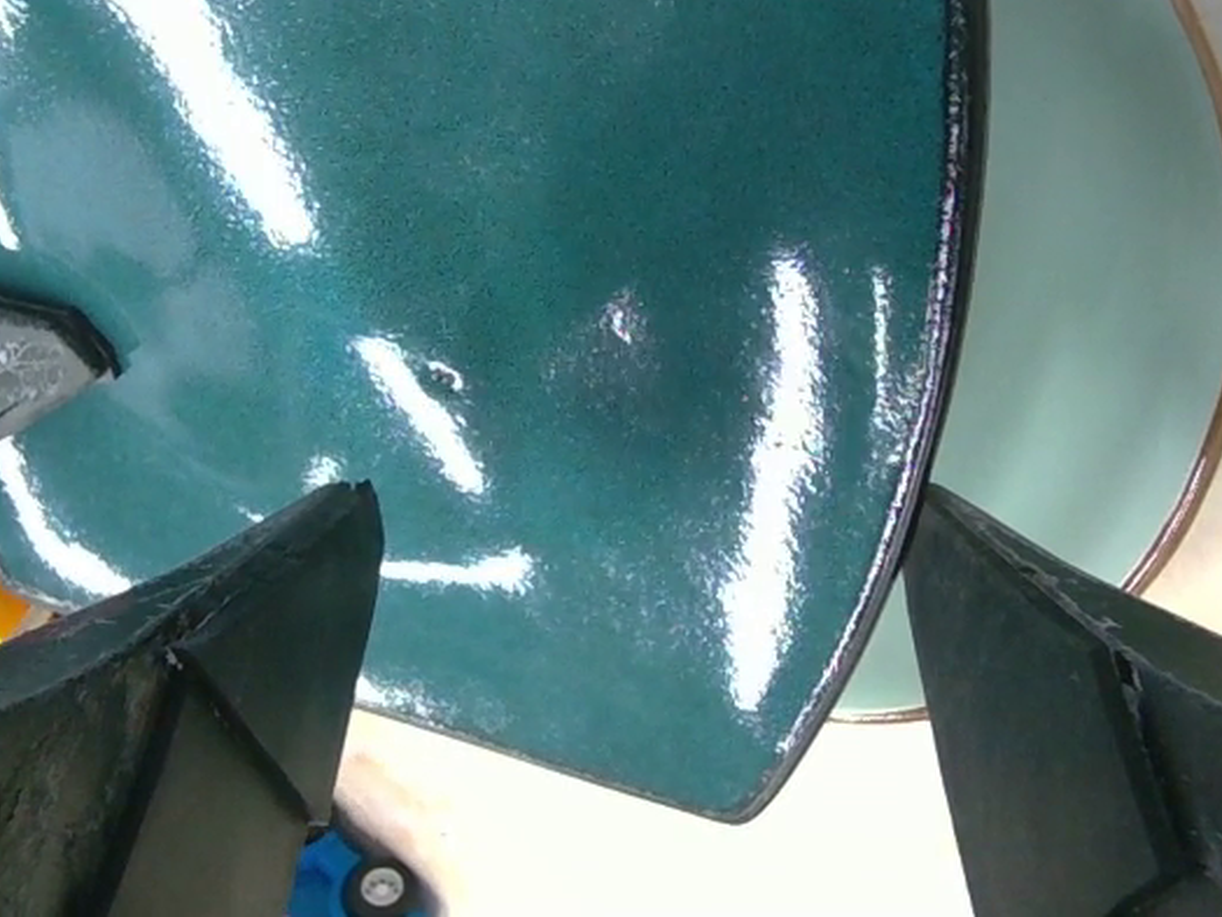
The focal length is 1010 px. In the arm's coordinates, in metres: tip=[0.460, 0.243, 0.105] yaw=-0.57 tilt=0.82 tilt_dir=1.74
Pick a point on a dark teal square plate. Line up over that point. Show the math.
Dark teal square plate: at (453, 99)
Spot straight below the gripper: (645, 493)
Gap right in the picture ≈ -0.018 m
Gap up in the picture ≈ 0.058 m
Picture right, in the arm's axes = (cos(yaw), sin(yaw)) = (cos(-0.57), sin(-0.57)) = (0.842, -0.540)
Picture up, in the arm's axes = (-sin(yaw), cos(yaw)) = (0.540, 0.842)
Move = gap right · picture right + gap up · picture up = -0.018 · (0.842, -0.540) + 0.058 · (0.540, 0.842) = (0.016, 0.059) m
New position = tip + move = (0.460, 0.243) + (0.016, 0.059) = (0.476, 0.302) m
Length of the move = √(0.016² + 0.059²) = 0.061 m
Lined up before moving (within 0.02 m)? 0.061 ≥ 0.02, so no
